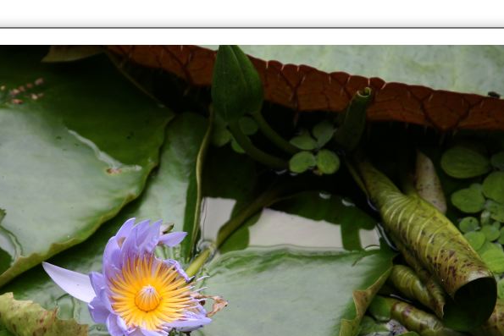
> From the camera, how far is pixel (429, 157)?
1007 mm.
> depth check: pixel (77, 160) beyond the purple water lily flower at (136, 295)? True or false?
True.
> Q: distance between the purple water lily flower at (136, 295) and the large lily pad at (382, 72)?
289 mm.
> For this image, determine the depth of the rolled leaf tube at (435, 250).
893 mm.
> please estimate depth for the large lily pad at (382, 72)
929 mm.
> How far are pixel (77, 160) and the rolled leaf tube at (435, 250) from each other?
320 mm.
